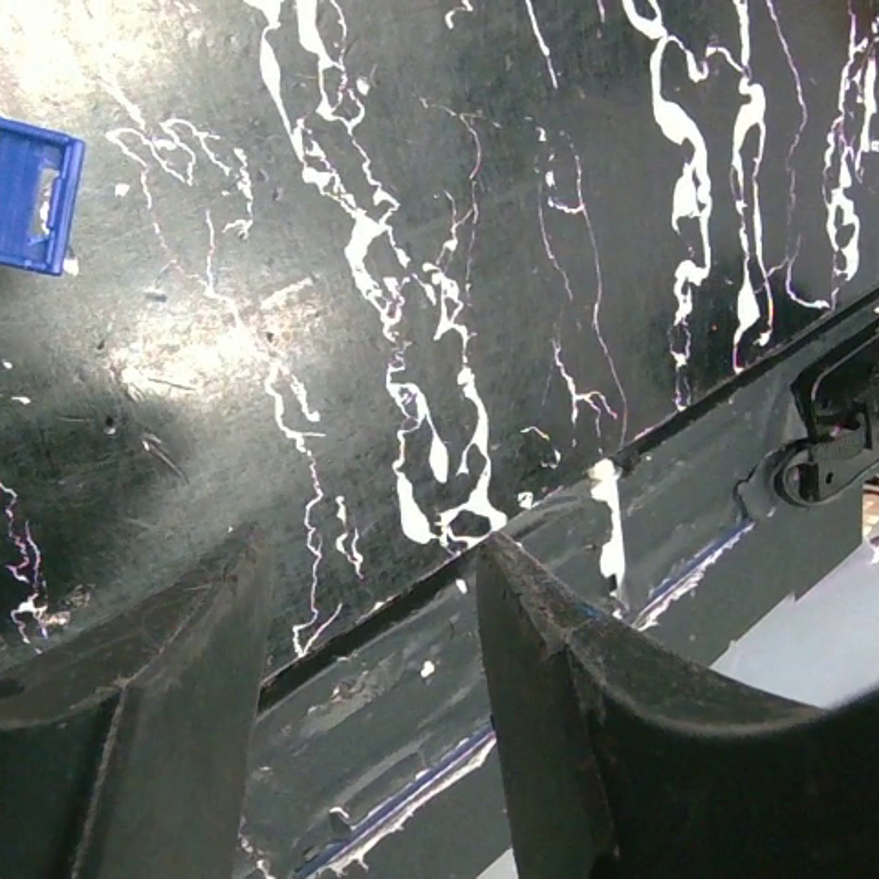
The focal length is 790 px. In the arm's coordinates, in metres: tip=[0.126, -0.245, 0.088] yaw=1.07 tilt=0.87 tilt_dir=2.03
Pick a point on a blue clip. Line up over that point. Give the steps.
Blue clip: pixel (33, 151)
Where the gripper would land: (216, 467)
Offset right in the picture ≈ -0.045 m
Offset up in the picture ≈ 0.071 m
Picture right, in the arm's axes = (cos(yaw), sin(yaw)) = (cos(1.07), sin(1.07)) = (0.480, 0.877)
Picture up, in the arm's axes = (-sin(yaw), cos(yaw)) = (-0.877, 0.480)
Move = offset right · picture right + offset up · picture up = -0.045 · (0.480, 0.877) + 0.071 · (-0.877, 0.480) = (-0.084, -0.005) m
Target = tip + move = (0.126, -0.245) + (-0.084, -0.005) = (0.042, -0.250) m
Distance to move = √((-0.084)² + (-0.005)²) = 0.084 m
Already lined up (within 0.02 m)? 0.084 ≥ 0.02, so no
